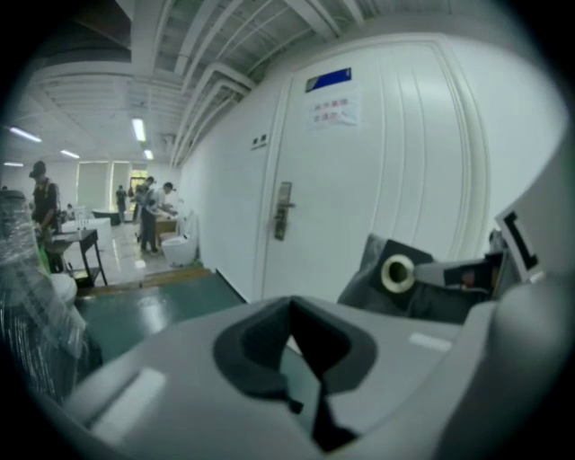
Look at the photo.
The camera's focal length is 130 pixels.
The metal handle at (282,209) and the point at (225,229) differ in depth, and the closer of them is the metal handle at (282,209).
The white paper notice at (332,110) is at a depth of 51.9 cm.
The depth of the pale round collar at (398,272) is 18.9 cm.
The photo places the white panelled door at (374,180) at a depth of 45.6 cm.
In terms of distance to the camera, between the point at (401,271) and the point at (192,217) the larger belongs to the point at (192,217).
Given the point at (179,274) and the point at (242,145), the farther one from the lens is the point at (179,274).
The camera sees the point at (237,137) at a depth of 113.9 cm.
